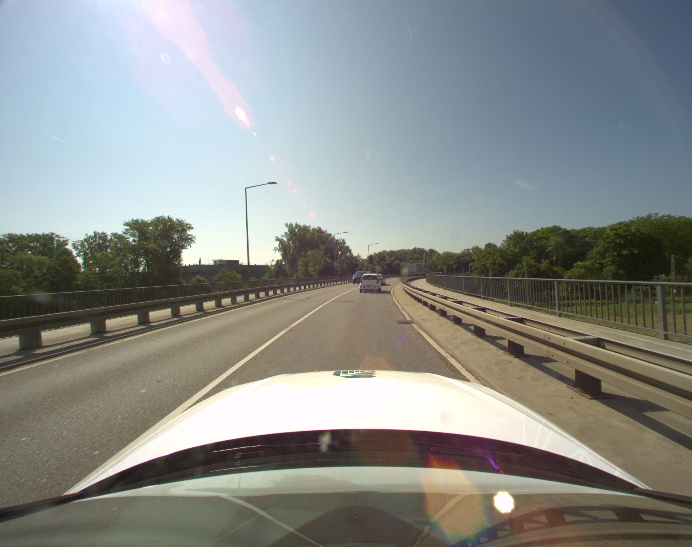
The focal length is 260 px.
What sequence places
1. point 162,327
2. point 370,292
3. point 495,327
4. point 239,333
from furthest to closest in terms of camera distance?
point 370,292, point 162,327, point 239,333, point 495,327

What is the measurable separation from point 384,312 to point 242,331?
508 centimetres

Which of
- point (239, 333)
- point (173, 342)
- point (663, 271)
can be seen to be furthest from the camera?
point (663, 271)

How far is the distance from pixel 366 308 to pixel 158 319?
296 inches

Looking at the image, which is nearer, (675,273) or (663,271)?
(675,273)

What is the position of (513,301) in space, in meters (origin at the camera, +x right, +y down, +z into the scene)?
(5.66, 1.02, 9.00)

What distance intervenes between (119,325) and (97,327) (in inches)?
38.3

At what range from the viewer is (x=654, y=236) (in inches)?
2958

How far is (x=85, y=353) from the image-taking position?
16.7ft

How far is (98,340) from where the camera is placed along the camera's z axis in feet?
19.1

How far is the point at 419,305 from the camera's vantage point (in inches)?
420

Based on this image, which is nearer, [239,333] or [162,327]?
[239,333]

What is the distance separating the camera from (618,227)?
77.7 metres

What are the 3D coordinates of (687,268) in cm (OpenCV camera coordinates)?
(8932, -96, 6862)

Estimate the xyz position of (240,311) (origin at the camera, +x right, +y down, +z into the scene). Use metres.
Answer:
(-4.65, 1.62, 10.87)

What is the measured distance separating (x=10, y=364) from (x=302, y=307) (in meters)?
8.13

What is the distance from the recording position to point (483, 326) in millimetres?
4625

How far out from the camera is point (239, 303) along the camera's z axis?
1306 cm

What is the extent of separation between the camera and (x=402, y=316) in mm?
8821

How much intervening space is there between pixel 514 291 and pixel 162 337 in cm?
1060

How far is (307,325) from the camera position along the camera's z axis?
7602mm

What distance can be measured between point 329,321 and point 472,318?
4.35m

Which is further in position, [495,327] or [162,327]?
[162,327]
